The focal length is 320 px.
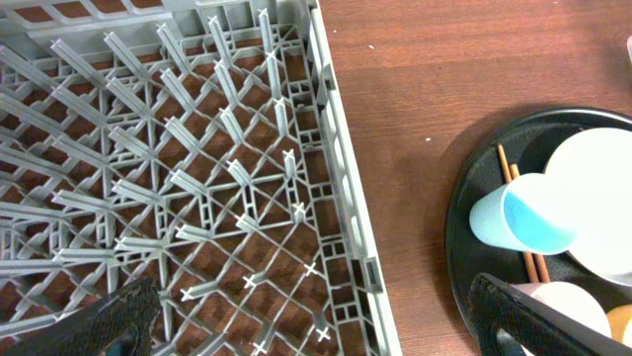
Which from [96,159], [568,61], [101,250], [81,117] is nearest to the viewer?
[101,250]

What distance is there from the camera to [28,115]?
1.116 ft

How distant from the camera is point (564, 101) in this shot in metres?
0.431

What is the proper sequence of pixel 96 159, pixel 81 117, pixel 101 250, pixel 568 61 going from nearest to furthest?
1. pixel 101 250
2. pixel 96 159
3. pixel 81 117
4. pixel 568 61

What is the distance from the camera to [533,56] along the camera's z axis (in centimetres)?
44.7

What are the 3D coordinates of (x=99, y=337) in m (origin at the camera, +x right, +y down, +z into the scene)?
(-0.048, 0.035, 0.071)

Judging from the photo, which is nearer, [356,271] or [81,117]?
[356,271]

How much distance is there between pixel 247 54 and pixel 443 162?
0.288 meters

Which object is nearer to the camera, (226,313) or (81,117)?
(226,313)

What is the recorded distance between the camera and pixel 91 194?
37.0 cm

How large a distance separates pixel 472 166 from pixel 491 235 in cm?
9.5

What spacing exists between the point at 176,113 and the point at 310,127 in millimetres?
169

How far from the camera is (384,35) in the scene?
447mm

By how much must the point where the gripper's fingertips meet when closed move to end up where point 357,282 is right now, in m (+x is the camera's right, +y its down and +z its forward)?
(0.046, 0.079, 0.255)

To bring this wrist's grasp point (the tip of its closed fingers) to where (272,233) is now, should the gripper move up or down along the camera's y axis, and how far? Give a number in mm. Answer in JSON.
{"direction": "down", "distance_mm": 28}

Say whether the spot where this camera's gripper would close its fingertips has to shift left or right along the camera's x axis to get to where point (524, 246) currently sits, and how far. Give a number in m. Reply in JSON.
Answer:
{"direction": "right", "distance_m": 0.196}

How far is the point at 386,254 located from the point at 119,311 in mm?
329

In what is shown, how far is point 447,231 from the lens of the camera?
364mm

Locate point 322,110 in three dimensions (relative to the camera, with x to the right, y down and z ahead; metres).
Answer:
(0.007, -0.077, 0.363)

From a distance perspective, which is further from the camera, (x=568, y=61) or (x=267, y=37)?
(x=568, y=61)

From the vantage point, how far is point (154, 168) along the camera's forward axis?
0.374 meters

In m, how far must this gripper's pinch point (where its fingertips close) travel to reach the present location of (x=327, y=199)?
0.275

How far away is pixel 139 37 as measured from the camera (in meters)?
0.397

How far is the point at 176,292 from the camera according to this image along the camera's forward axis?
34.6cm

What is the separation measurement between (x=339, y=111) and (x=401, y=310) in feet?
0.760

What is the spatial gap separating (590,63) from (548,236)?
0.298m

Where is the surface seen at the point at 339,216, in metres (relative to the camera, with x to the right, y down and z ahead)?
(0.026, 0.043, 0.369)
